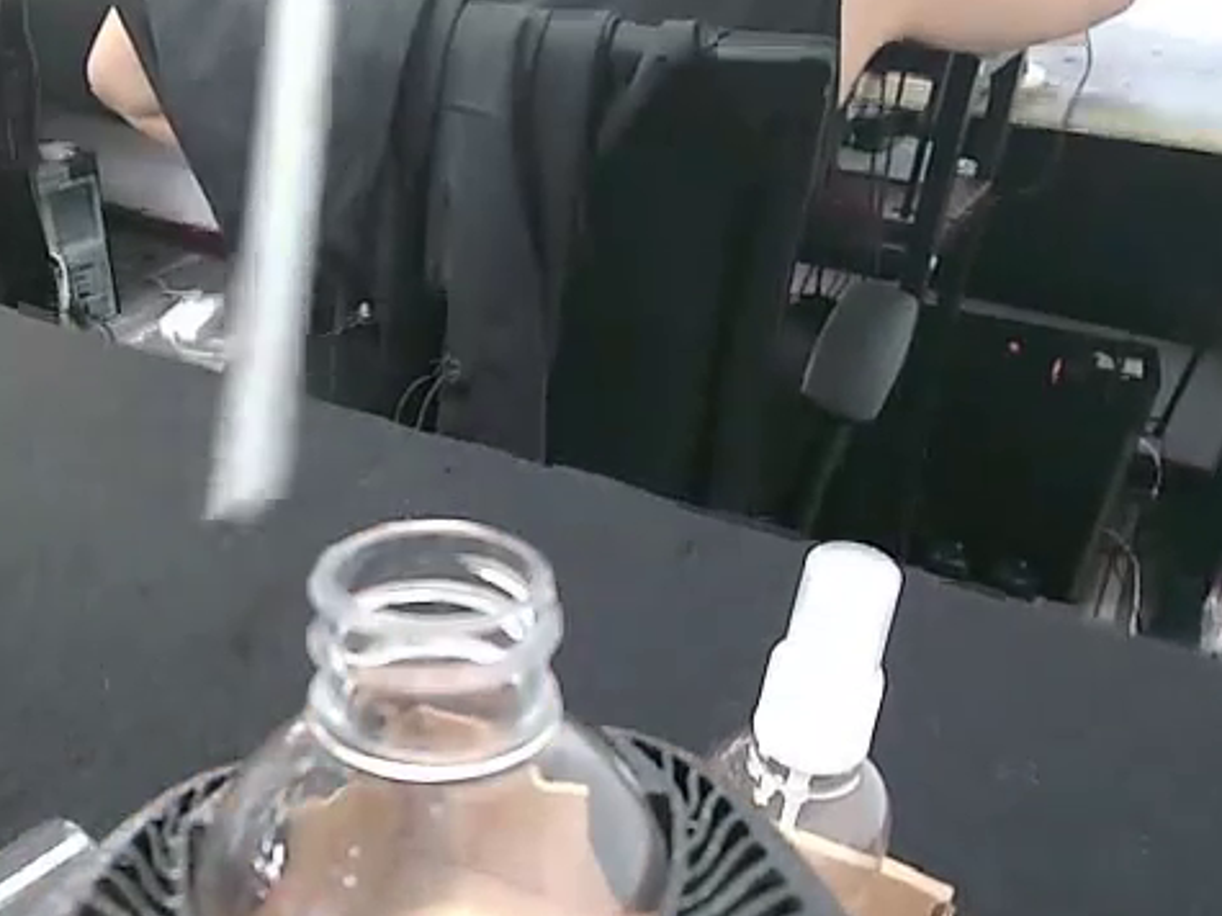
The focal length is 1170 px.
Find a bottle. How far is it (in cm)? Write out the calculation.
Position in the image: (436, 858)
Edge pixels: (199, 859), (665, 859)
Apparent span = 665 - 199 = 466 px
Physical span: about 4.3 cm
Depth = focal length * physical span / apparent span = 1170 * 4.3 / 466 = 10.8 cm
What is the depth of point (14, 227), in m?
1.741
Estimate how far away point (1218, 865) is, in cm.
33.6
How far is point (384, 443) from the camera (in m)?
0.501
